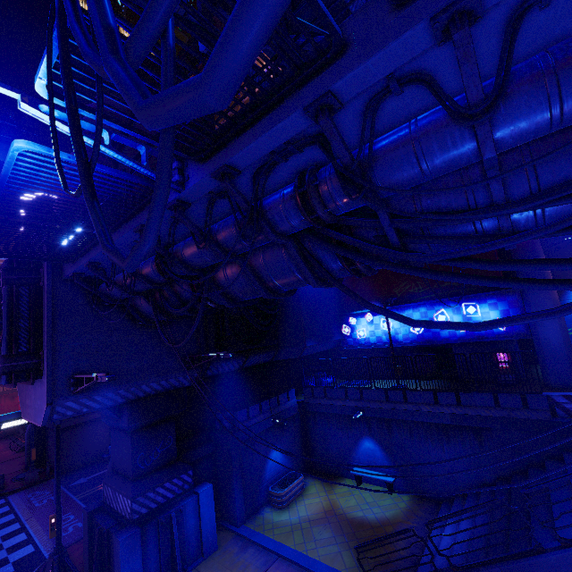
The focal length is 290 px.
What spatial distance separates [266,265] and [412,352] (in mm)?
19611

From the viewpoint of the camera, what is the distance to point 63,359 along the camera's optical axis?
386 inches

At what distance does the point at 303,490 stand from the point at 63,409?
13.0m

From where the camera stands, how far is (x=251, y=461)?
15.4 m

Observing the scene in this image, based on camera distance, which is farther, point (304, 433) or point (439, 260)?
point (304, 433)

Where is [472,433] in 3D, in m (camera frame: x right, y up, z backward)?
(8.66, -6.88, -13.30)

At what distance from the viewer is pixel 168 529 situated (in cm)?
1154

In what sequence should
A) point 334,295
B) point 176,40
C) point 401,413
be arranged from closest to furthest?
point 176,40, point 401,413, point 334,295

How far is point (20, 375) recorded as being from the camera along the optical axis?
924cm

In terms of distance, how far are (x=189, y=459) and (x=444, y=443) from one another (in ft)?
41.2

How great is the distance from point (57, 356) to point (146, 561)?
8.49 metres

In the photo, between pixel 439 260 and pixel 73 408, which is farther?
pixel 73 408

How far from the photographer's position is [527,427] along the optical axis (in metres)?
12.0

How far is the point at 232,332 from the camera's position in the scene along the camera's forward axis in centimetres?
1625

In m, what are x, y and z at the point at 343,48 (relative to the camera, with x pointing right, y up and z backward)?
(0.67, 2.74, -3.30)

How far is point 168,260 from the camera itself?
770cm

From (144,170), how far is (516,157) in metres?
5.64

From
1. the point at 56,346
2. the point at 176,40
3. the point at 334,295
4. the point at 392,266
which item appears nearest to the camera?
the point at 176,40

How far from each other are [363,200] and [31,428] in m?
31.7

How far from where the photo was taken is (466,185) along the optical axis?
2.96 meters

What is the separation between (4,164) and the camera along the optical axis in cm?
447

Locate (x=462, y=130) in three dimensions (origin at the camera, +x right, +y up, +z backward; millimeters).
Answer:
(2153, 1891, -3488)

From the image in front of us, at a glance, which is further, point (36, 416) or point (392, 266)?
point (36, 416)
